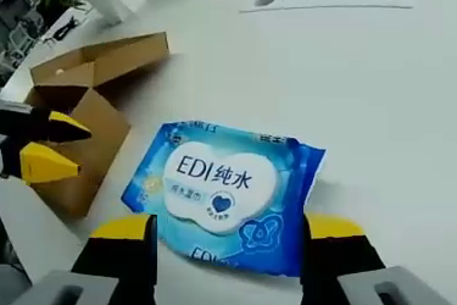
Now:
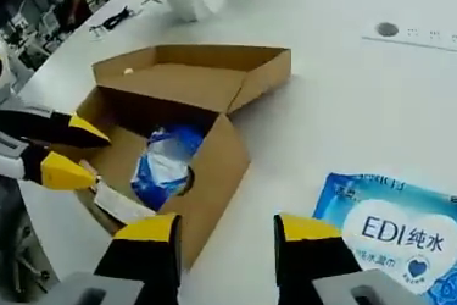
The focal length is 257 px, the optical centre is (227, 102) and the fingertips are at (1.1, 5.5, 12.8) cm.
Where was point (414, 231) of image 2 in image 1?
[221, 168]
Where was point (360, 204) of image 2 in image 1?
[180, 146]
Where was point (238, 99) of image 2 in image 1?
[101, 75]
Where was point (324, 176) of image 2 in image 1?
[159, 126]
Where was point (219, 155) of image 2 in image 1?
[92, 120]
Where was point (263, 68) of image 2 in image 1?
[125, 50]
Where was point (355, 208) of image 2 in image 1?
[176, 150]
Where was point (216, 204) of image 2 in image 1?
[96, 165]
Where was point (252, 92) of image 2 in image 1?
[117, 69]
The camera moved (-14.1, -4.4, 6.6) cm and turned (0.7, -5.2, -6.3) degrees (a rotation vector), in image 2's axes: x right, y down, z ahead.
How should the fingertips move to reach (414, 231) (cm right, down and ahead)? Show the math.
Same point in image 1: (221, 168)
Lens distortion: too large to triangulate
Depth by eye ≈ 14.5 cm
Right of the camera ≈ 15.0 cm
Down from the camera ≈ 10.3 cm
Offset = (right, down, depth) - fingertips = (15.0, 10.3, 14.5) - (1.1, 5.5, 12.8) = (13.9, 4.8, 1.7) cm
Is that point where the fingertips would close? no
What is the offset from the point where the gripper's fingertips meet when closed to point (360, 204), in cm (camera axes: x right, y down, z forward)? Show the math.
Same point in image 1: (180, 146)
Lens distortion: too large to triangulate
Depth by eye ≈ 18.6 cm
Right of the camera ≈ 11.3 cm
Down from the camera ≈ 8.7 cm
Offset = (right, down, depth) - fingertips = (11.3, 8.7, 18.6) - (1.1, 5.5, 12.8) = (10.2, 3.2, 5.8) cm
Is that point where the fingertips would close? no
